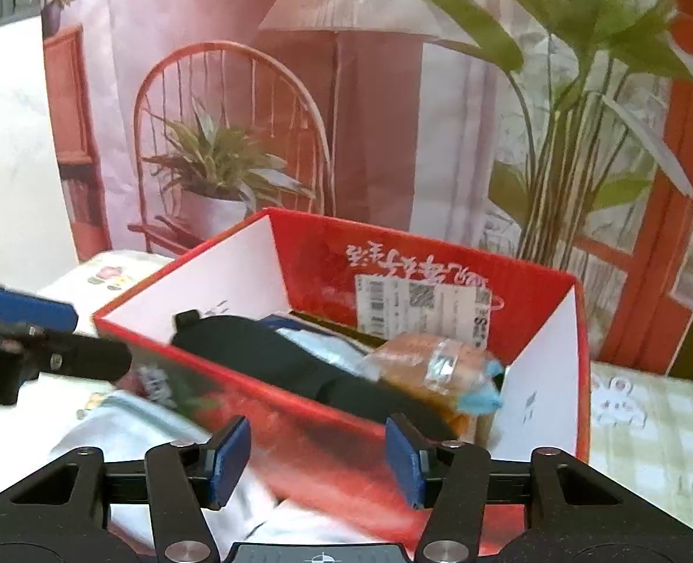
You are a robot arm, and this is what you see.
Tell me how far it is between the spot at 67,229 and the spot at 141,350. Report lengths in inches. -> 39.2 in.
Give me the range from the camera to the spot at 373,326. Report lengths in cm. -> 42.9 cm.
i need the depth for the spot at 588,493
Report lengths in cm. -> 7.0 cm.
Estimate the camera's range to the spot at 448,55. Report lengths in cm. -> 43.0 cm.
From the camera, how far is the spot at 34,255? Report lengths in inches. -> 38.1 in.
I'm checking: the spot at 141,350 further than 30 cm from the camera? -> No.
